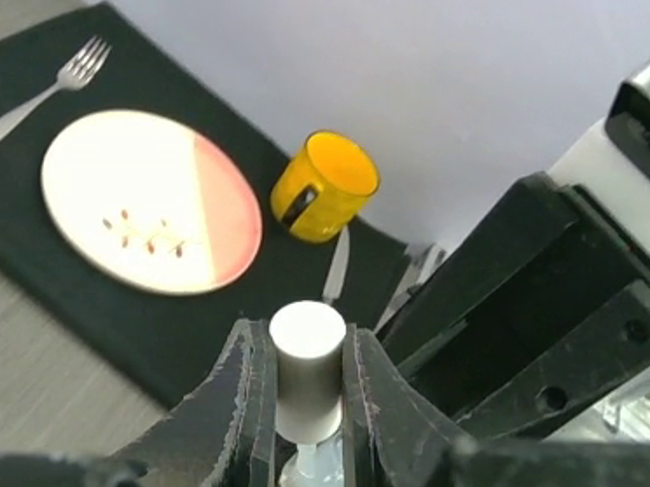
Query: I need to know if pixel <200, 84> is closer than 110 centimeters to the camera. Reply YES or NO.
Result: YES.
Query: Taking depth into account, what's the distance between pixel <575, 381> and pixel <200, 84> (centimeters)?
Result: Approx. 67.1 centimeters.
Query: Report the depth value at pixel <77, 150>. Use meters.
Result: Approx. 0.622 meters.
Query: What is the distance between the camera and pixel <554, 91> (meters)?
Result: Approx. 0.687 meters.
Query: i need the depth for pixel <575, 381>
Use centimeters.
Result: Approx. 20.9 centimeters.
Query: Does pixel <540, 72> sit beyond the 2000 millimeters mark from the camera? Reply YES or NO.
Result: NO.
